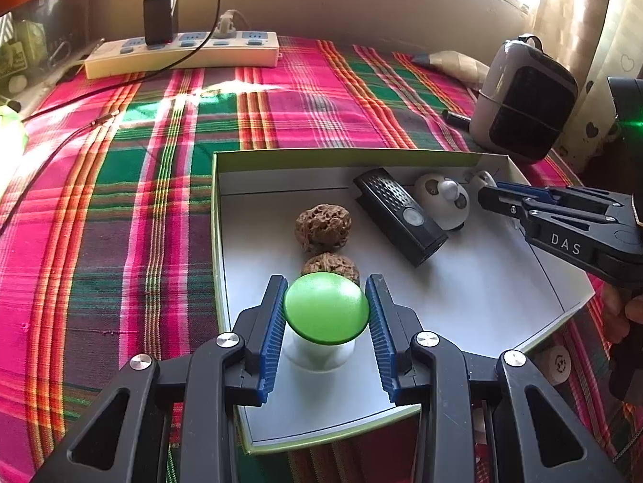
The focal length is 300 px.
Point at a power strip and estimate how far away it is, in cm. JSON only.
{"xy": [249, 48], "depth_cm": 29.9}
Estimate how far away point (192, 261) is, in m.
0.15
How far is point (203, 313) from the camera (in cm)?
13.0
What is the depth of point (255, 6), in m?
0.42
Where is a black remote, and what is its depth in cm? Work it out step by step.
Pixel: (406, 225)
Opposite edges: (359, 175), (433, 253)
Size in pixels = sqrt((433 - 359)^2 + (253 - 175)^2) = 108 px
Physical size ≈ 6.4 cm
Depth = focal length * physical size / size in pixels = 300 * 6.4 / 108 = 17.8 cm
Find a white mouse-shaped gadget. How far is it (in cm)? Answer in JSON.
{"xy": [441, 196], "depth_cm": 19.3}
